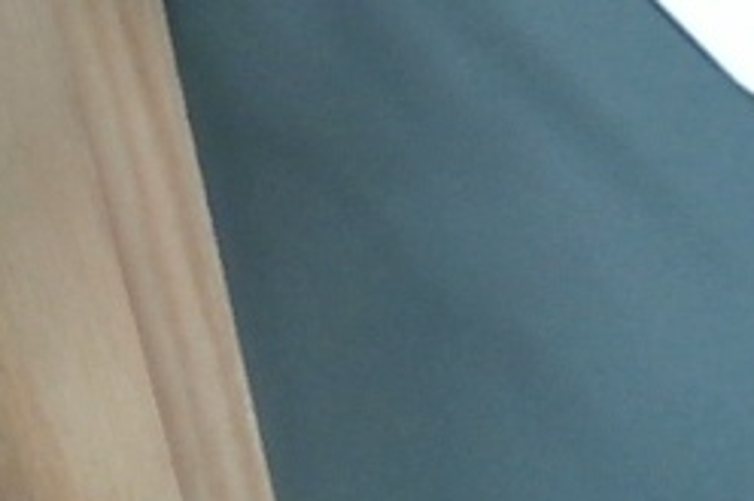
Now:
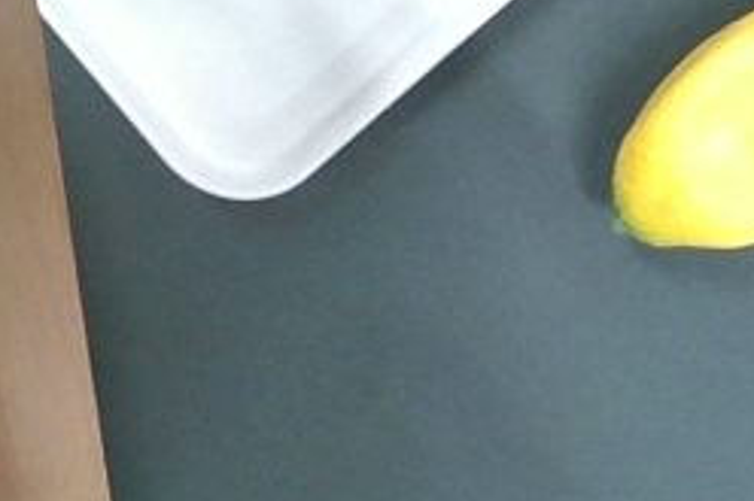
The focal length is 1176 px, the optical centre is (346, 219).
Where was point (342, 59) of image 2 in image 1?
out of view
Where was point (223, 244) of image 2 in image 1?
out of view
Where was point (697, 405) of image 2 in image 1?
out of view
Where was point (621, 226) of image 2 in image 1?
out of view
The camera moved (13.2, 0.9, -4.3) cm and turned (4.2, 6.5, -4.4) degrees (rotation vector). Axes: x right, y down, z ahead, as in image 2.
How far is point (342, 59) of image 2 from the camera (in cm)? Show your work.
Match in image 1: out of view, so can't triangulate
Estimated depth ~ 37.2 cm
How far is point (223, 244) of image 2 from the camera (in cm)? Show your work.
Match in image 1: out of view, so can't triangulate
Estimated depth ~ 40.1 cm
